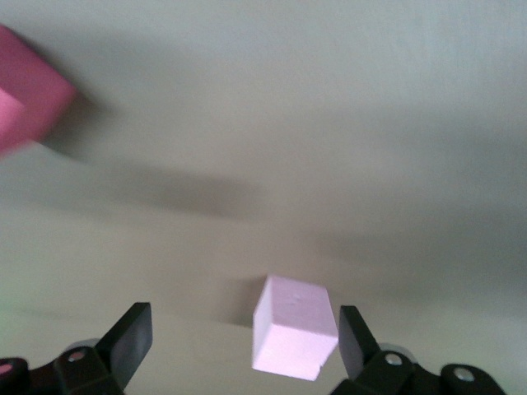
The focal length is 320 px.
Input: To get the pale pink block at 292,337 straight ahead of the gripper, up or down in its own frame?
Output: down
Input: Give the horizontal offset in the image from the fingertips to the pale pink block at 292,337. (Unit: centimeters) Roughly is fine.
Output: right by 3
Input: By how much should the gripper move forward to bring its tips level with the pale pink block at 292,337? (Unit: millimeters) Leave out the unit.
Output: 92
